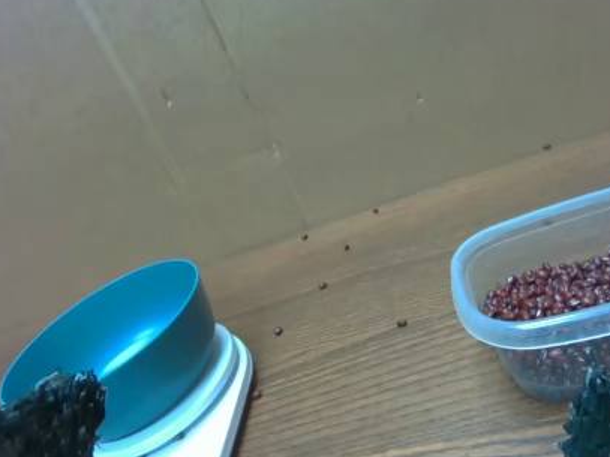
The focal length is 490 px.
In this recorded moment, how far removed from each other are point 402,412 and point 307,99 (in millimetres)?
387

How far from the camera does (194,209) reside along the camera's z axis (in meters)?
0.677

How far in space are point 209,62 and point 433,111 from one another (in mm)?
274

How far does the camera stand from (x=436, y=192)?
23.19 inches

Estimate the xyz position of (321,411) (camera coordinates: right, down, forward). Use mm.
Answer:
(13, 135, 359)

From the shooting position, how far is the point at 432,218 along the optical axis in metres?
0.538

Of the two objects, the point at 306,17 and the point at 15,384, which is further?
the point at 306,17

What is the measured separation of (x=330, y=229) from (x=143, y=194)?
262 mm

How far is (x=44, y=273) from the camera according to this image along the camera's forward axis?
30.17 inches

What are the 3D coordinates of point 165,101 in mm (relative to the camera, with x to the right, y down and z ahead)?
(-172, -158, 615)

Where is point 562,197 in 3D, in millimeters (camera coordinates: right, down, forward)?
(254, -31, 460)

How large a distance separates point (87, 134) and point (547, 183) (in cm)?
56.5

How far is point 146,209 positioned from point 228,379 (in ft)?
1.202

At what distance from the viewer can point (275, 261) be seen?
615 mm

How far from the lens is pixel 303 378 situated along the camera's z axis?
0.400 metres

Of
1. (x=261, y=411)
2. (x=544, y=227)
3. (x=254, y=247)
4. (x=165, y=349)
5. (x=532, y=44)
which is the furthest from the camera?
(x=254, y=247)

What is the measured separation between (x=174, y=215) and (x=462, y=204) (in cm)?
38.6

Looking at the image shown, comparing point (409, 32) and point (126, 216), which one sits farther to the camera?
point (126, 216)

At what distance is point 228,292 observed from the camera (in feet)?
1.955

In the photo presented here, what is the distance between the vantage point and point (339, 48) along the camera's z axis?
0.553 metres

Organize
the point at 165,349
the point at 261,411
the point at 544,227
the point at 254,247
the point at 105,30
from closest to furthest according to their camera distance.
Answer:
the point at 544,227 → the point at 165,349 → the point at 261,411 → the point at 105,30 → the point at 254,247

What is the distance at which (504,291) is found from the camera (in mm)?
324

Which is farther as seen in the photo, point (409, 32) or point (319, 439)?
point (409, 32)
